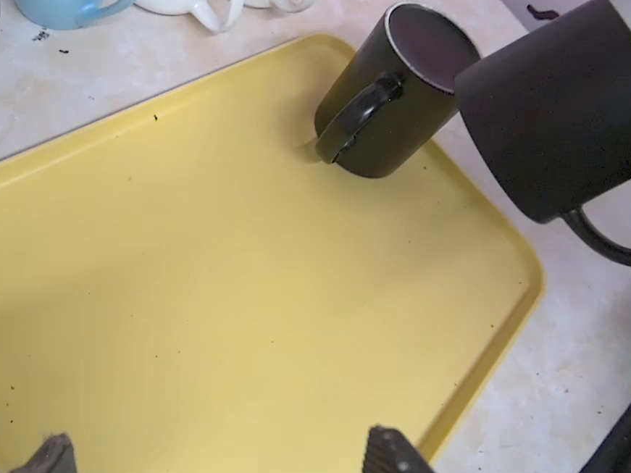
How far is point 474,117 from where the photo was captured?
0.263 m

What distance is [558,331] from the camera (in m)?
0.428

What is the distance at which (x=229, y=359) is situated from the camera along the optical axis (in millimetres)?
279

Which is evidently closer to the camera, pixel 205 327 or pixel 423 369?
pixel 205 327

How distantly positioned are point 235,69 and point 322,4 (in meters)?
0.161

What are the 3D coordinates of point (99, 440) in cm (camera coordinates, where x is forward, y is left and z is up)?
(22.8, 10.5, -9.3)

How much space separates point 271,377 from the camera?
28.8 centimetres

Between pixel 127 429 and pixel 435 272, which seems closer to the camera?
pixel 127 429

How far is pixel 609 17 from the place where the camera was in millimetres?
239

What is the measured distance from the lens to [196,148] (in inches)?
12.83

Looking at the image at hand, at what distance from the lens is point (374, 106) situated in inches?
12.25

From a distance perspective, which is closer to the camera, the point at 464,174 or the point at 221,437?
the point at 221,437

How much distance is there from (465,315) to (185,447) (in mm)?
222

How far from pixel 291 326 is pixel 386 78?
0.156 meters

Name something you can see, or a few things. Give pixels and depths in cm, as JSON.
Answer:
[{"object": "yellow tray", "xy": [195, 300], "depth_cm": 28.2}, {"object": "plain black mug", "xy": [390, 105], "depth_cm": 32.2}]

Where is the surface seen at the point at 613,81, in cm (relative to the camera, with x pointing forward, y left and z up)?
(23.5, -12.4, 6.4)

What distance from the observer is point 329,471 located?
0.930ft

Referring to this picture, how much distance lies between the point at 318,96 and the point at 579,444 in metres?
0.296
